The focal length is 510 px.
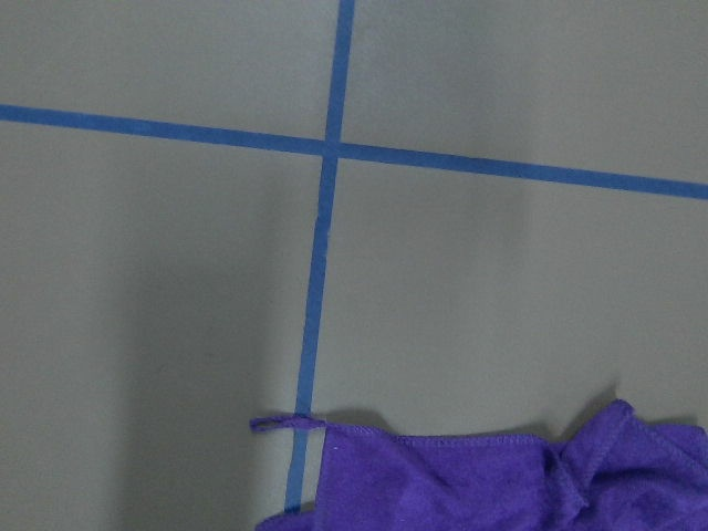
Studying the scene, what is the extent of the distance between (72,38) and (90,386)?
22.0 centimetres

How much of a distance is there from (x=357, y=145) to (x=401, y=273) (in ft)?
0.284

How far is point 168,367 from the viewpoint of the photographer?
323 millimetres

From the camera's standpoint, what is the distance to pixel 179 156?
0.323m

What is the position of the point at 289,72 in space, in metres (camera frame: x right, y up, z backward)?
(-0.042, 0.122, -0.325)

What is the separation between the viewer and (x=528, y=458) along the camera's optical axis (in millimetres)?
324

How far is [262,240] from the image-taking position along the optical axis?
0.325 meters

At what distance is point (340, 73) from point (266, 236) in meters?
0.114

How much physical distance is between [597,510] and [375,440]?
14.6 centimetres

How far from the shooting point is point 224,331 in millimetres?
324

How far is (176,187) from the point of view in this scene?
323 mm

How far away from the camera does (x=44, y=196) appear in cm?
32.1

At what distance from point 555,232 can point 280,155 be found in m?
0.183

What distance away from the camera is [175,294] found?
1.059 ft

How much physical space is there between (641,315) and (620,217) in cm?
6.5

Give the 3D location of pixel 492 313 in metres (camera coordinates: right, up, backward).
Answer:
(0.088, -0.032, -0.329)

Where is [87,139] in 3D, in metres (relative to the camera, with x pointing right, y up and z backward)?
(-0.168, 0.078, -0.322)

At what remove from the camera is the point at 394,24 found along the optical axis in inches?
12.88
